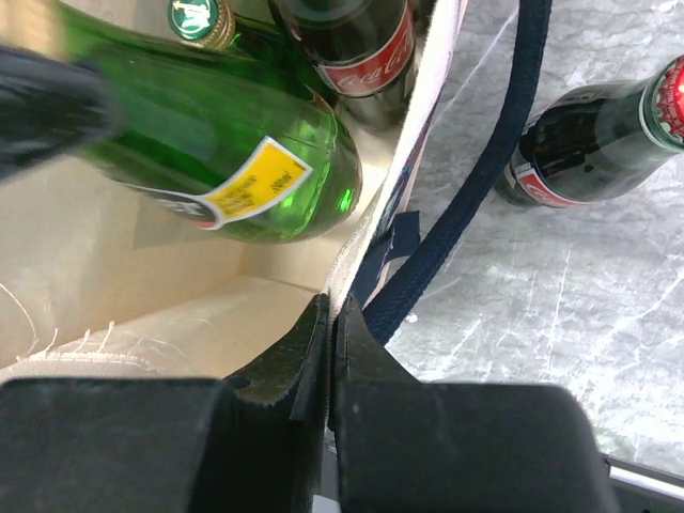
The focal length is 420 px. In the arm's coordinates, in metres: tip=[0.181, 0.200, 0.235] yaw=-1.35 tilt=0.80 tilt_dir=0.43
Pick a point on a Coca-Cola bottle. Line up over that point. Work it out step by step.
Coca-Cola bottle: pixel (602, 139)
Spot straight below the gripper: (402, 251)
Offset right in the picture ~ 0.094 m
Offset up in the picture ~ 0.061 m
Picture right, in the arm's axes = (cos(yaw), sin(yaw)) = (cos(-1.35), sin(-1.35)) = (0.219, -0.976)
Picture up, in the arm's axes = (-sin(yaw), cos(yaw)) = (0.976, 0.219)
Move = offset right * picture right + offset up * picture up = 0.094 * (0.219, -0.976) + 0.061 * (0.976, 0.219) = (0.080, -0.078) m
Target = tip + move = (0.181, 0.200) + (0.080, -0.078) = (0.261, 0.122) m
Length of the move = sqrt(0.080**2 + (-0.078)**2) = 0.112 m
Lined up before the move (within 0.02 m)? 0.112 >= 0.02, so no
